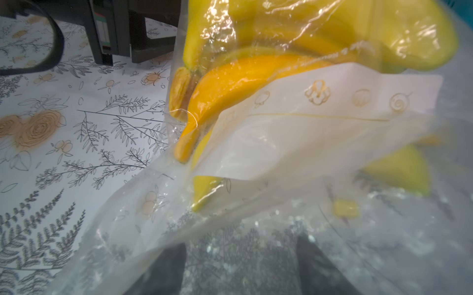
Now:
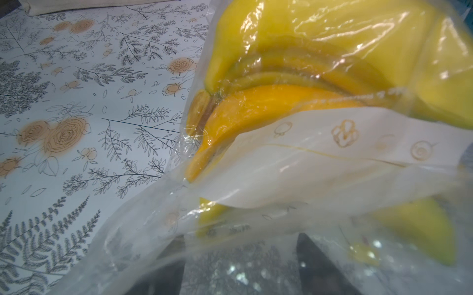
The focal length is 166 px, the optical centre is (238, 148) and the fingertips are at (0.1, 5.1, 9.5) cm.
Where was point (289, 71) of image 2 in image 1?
[262, 42]
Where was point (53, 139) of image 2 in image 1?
[26, 133]
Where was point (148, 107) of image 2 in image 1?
[127, 97]
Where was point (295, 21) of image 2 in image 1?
out of view
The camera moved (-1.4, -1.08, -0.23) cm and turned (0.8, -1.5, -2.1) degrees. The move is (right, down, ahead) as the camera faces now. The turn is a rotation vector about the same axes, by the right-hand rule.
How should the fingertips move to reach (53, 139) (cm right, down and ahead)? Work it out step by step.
In image 1: (26, 133)
Lens distortion: small
Without the rotation = (26, 133) rotated by (-0.8, 1.5, 2.1) degrees = (38, 128)
Parallax in x = 38 − 53 = -15 px
Pixels from centre = 38 − 238 = -200 px
Depth = (focal length × move right − pixels from centre × move ahead) ÷ parallax = (166 × (-1.4) − (-200) × (-0.23)) ÷ (-15) = (-232.4 − 46) ÷ (-15) = -278.4 ÷ (-15) = 18.6 cm
Right of the camera = (x − centre x) × depth ÷ focal length = (53 − 238) × 18.6 ÷ 166 = -20.7 cm
Down from the camera = (y − centre y) × depth ÷ focal length = (139 − 148) × 18.6 ÷ 166 = -1.0 cm
Offset = (right, down, depth) − fingertips = (-20.7, -1.0, 18.6) − (0.1, 5.1, 9.5) = (-20.8, -6.1, 9.1) cm
Would closing now pinch that exact spot? no
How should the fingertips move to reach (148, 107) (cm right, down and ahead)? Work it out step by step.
In image 1: (127, 97)
Lens distortion: small
Without the rotation = (127, 97) rotated by (-0.8, 1.5, 2.1) degrees = (135, 96)
Parallax in x = 135 − 148 = -13 px
Pixels from centre = 135 − 238 = -103 px
Depth = (focal length × move right − pixels from centre × move ahead) ÷ parallax = (166 × (-1.4) − (-103) × (-0.23)) ÷ (-13) = (-232.4 − 23.69) ÷ (-13) = -256.09 ÷ (-13) = 19.7 cm
Right of the camera ≈ -10.7 cm
Down from the camera ≈ -4.6 cm
Offset = (right, down, depth) − fingertips = (-10.7, -4.6, 19.7) − (0.1, 5.1, 9.5) = (-10.8, -9.7, 10.2) cm
Would closing now pinch that exact spot? no
